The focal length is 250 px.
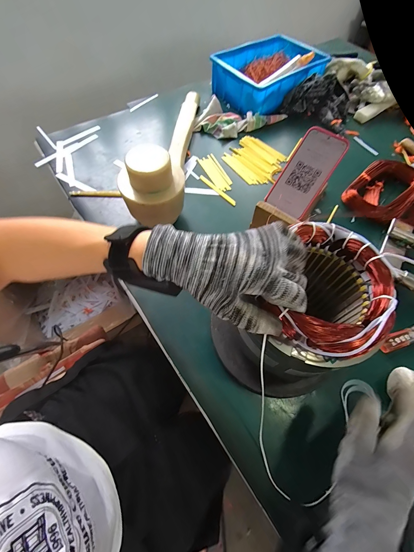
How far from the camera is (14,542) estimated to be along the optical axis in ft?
0.589

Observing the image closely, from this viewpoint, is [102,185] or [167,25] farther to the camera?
[167,25]

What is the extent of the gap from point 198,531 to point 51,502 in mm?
331

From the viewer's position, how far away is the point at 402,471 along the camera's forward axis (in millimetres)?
211

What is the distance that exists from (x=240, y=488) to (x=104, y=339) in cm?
71.8

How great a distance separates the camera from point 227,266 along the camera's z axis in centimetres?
20.7

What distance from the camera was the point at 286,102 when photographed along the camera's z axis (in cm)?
66.9

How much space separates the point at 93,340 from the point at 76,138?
19.22 inches

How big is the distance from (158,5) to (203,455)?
67.45 inches

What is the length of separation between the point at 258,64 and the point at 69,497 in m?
0.961

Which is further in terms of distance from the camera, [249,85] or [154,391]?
[249,85]

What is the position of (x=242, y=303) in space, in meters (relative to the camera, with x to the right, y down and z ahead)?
(0.032, 0.025, 0.220)

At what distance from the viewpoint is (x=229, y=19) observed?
4.008 feet

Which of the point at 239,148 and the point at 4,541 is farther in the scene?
the point at 239,148

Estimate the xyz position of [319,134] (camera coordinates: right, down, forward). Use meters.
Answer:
(0.212, -0.266, 0.461)

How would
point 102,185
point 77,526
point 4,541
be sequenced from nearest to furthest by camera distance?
point 4,541 < point 77,526 < point 102,185

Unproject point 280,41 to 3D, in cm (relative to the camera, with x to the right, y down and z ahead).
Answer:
(23.0, -73.6, 77.1)

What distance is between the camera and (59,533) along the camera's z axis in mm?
204

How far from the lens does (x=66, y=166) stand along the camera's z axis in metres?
0.538

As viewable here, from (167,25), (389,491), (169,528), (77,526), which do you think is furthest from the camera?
(167,25)

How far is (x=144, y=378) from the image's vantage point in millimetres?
488

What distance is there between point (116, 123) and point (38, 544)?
0.745m

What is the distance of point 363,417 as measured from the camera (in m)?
0.237
